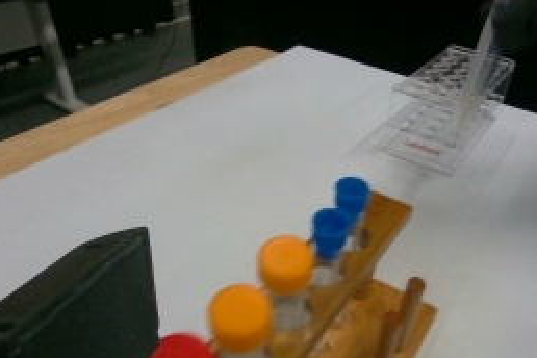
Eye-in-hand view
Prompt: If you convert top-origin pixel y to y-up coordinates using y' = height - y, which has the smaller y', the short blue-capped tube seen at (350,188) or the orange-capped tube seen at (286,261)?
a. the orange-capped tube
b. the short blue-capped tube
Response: a. the orange-capped tube

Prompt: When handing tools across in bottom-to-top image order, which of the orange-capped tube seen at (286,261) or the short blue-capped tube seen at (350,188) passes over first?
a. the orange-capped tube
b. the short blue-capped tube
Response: a. the orange-capped tube

